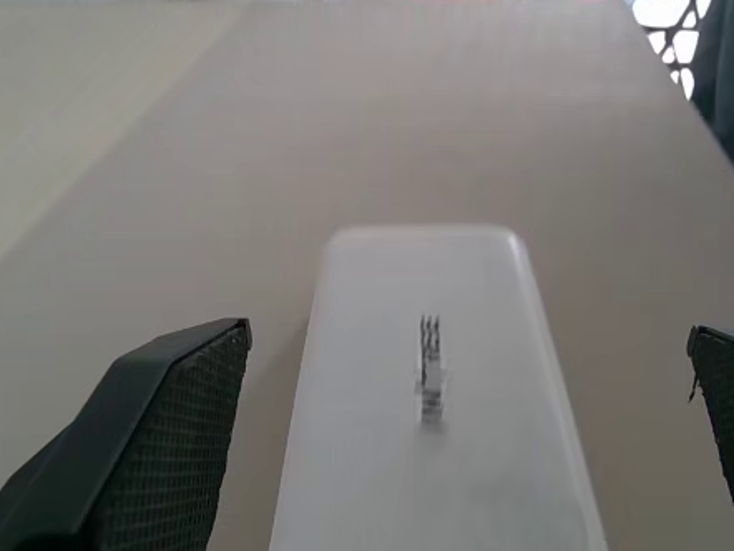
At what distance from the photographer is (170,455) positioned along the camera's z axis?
0.07 meters

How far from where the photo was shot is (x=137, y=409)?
0.07 meters

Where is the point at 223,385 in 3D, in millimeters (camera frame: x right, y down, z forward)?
(-20, 16, 93)

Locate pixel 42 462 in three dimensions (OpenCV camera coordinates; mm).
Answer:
(-31, 18, 64)

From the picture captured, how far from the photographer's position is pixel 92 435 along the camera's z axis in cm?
6.6

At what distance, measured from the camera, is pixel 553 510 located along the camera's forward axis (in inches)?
6.44

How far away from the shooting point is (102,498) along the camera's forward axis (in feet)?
0.20

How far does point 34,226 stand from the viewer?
40.3 cm

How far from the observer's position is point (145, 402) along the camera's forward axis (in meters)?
0.07

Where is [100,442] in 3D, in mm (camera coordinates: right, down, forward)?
(-26, 16, 65)

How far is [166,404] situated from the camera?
0.240 feet

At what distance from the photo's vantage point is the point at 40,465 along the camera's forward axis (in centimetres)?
6.4
